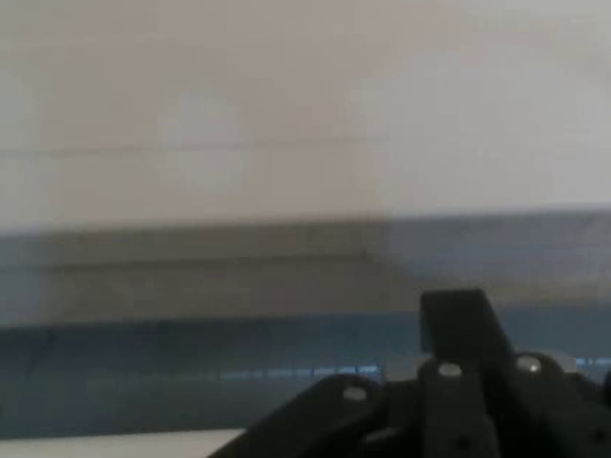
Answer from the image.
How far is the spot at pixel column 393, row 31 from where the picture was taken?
23 centimetres.

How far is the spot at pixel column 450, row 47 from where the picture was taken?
23 centimetres.

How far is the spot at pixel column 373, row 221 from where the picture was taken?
21 centimetres.

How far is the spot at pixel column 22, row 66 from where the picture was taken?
22 centimetres.

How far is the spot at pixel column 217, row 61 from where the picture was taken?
22 centimetres.

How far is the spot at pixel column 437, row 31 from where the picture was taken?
23 centimetres.

